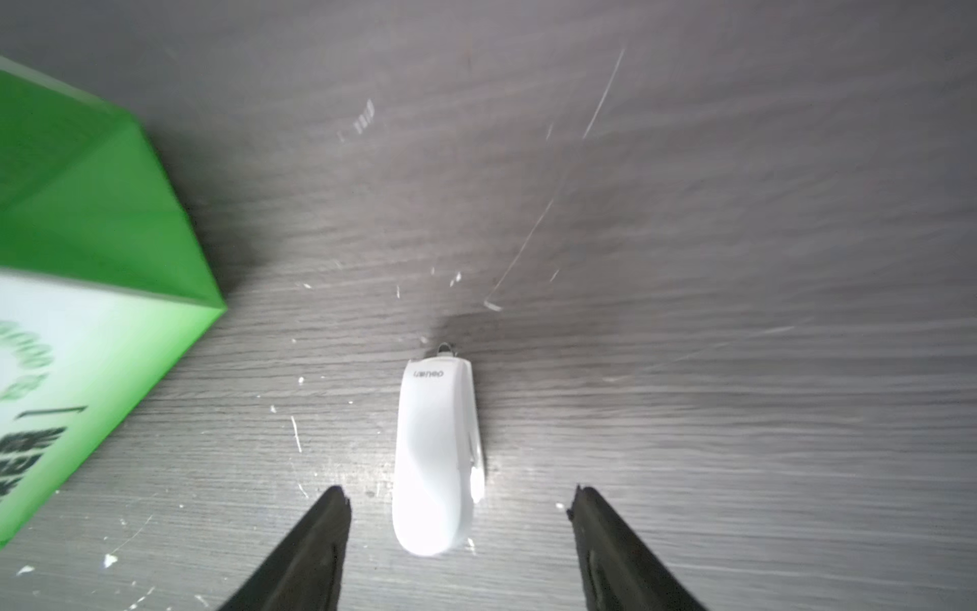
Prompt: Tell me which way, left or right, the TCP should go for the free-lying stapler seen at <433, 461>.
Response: Aligning the TCP with the free-lying stapler seen at <433, 461> requires a shift to the left.

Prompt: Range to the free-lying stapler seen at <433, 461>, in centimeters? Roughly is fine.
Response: The scene depth at the free-lying stapler seen at <433, 461> is 11 cm.

